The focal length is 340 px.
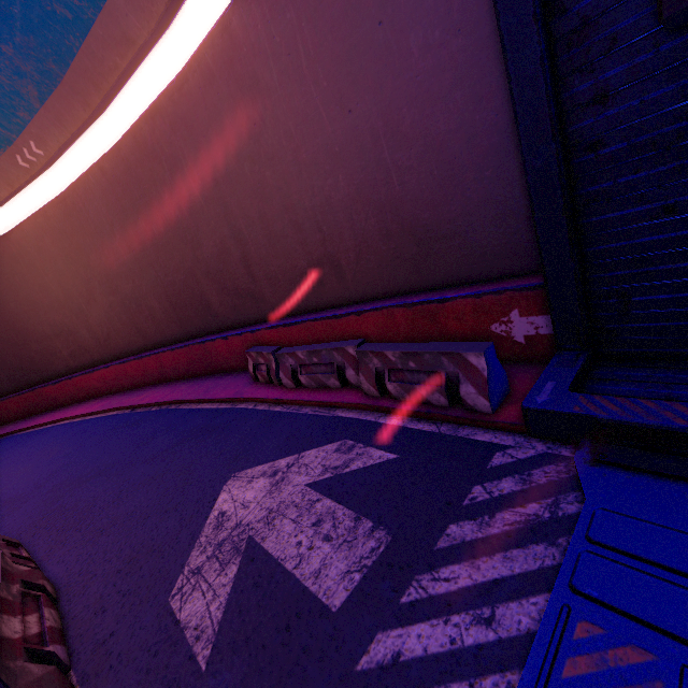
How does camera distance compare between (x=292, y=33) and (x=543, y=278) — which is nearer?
(x=543, y=278)

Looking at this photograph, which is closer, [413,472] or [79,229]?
[413,472]

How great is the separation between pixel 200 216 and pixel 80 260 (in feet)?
23.2

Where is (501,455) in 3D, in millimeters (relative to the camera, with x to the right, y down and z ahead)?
(1890, 1335, 4129)

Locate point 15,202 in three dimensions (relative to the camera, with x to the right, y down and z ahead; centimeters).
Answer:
(-1293, -556, 1354)

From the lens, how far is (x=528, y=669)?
2.24 metres

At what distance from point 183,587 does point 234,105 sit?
8940 mm

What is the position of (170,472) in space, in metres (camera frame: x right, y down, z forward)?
(-3.39, 2.51, 6.72)

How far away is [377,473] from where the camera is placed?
15.1ft

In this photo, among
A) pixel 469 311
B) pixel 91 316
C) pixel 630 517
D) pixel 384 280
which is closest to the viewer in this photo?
pixel 630 517

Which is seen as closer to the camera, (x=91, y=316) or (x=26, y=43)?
(x=26, y=43)

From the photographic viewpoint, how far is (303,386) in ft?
25.9

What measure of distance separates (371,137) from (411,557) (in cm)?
647

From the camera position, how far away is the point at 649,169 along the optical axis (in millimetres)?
3682

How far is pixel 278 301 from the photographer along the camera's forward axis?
32.1 ft

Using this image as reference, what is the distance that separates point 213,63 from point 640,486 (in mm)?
10158

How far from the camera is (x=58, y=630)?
12.7 ft

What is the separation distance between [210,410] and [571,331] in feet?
27.3

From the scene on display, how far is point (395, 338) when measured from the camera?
725 centimetres

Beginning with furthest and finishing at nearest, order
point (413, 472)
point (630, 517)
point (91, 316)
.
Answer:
point (91, 316), point (413, 472), point (630, 517)

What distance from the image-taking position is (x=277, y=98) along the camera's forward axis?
6.98 meters

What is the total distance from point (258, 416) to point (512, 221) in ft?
20.4

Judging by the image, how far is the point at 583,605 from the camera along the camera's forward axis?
2447 mm
